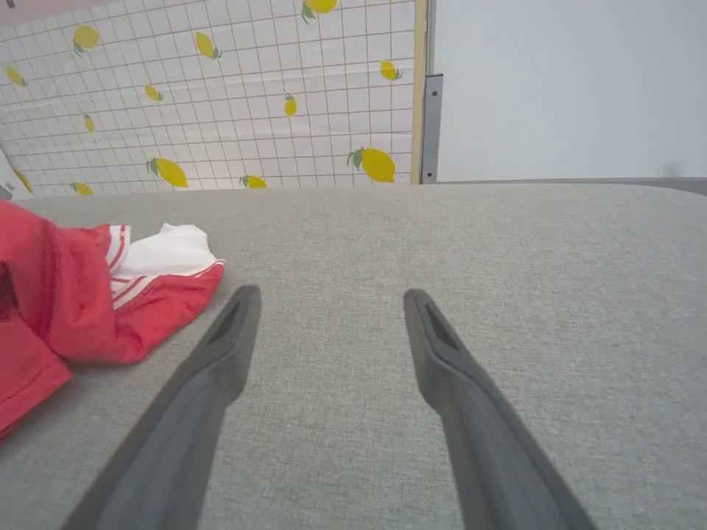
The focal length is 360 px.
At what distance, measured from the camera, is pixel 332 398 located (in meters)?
0.19

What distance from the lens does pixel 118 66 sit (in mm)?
834

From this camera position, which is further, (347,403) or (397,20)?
(397,20)

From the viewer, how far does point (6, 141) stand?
993mm

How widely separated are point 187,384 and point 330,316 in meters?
0.17

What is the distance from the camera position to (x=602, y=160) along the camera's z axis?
40.46 inches

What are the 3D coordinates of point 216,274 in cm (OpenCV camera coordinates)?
(-9.8, 0.7, 25.5)

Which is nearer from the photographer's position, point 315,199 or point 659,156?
point 315,199

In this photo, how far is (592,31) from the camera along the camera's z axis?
861 mm

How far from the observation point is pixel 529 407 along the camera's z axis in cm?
18.7

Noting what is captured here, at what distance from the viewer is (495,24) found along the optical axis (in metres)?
0.87

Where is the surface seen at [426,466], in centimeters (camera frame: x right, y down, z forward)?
(3.3, 9.1, 16.7)

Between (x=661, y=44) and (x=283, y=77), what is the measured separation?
87.0 cm

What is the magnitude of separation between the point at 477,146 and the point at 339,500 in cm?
104.5

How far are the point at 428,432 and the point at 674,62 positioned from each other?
1142 mm

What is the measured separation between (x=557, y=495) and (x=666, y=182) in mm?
1302

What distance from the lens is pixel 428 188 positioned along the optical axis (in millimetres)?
421

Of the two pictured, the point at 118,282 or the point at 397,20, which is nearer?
the point at 118,282

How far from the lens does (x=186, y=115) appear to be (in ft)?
2.92

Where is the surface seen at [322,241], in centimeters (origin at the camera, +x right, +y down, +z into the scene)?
(-2.7, -2.1, 31.9)

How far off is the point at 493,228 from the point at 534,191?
10.9 cm

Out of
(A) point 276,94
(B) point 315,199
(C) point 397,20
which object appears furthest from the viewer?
(A) point 276,94

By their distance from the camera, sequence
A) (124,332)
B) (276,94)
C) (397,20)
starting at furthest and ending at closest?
1. (276,94)
2. (397,20)
3. (124,332)
